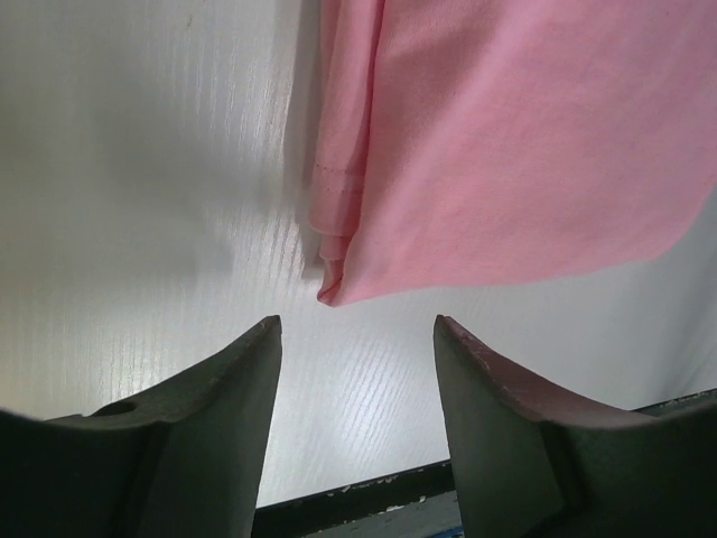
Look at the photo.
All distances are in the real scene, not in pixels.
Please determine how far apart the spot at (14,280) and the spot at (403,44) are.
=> Estimated: 5.5 inches.
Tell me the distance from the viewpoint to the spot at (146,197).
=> 5.3 inches, roughly.
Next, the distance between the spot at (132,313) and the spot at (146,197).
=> They're about 1.7 inches apart.
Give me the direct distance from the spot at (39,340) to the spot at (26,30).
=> approx 3.7 inches
